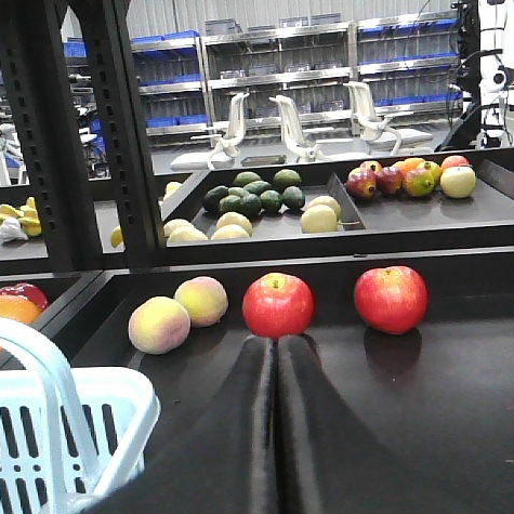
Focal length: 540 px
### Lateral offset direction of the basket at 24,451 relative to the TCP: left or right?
Left

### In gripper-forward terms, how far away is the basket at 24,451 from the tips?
24.0 cm

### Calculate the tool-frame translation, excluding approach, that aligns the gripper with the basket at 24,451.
Left 19.2 cm / down 23.5 cm

